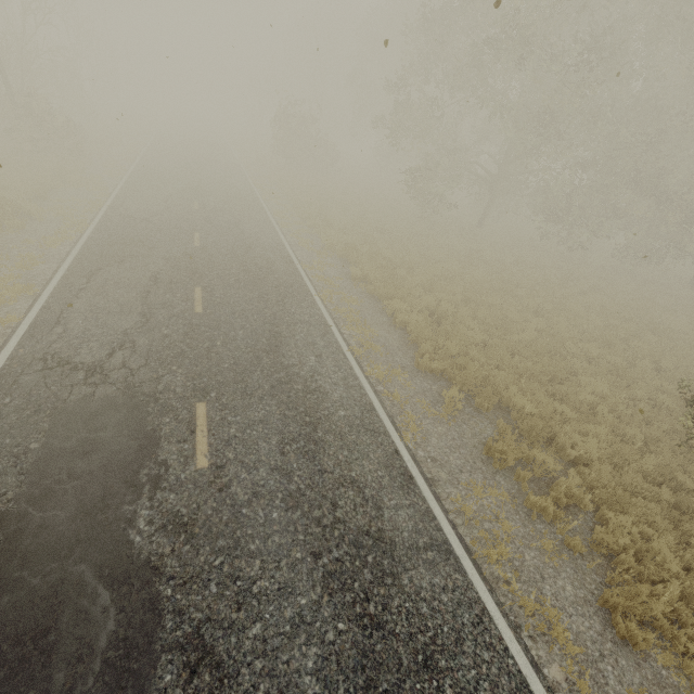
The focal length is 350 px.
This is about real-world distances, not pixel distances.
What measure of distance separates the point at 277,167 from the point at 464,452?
30.5m

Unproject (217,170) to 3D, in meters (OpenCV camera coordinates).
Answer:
(-9.37, -12.74, 25.09)

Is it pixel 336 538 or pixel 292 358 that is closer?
pixel 336 538

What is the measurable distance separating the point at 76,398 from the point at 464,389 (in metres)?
8.37

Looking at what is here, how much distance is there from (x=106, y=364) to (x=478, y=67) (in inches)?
801

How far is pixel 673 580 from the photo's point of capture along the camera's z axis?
17.9 ft

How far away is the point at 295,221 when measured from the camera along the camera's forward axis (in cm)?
1881

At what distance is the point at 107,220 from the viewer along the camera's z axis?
45.3 ft

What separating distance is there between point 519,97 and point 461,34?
6102mm

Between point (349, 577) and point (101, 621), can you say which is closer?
point (101, 621)

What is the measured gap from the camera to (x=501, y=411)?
28.4ft

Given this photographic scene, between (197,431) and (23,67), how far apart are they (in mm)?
29780

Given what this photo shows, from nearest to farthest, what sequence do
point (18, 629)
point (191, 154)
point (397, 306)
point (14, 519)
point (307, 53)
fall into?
point (18, 629) → point (14, 519) → point (397, 306) → point (191, 154) → point (307, 53)

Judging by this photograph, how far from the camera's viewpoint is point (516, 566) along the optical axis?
5488 mm

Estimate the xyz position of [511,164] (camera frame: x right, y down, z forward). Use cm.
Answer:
(1127, -1253, 2380)

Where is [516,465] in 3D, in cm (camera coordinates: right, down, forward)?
(354, 248, 724)

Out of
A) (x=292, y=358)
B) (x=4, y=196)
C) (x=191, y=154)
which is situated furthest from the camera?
(x=191, y=154)

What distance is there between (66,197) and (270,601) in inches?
750

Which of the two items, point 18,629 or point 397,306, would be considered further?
point 397,306

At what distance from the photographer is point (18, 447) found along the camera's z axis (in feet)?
17.7

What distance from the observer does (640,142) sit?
17047mm

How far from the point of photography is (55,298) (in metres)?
8.88
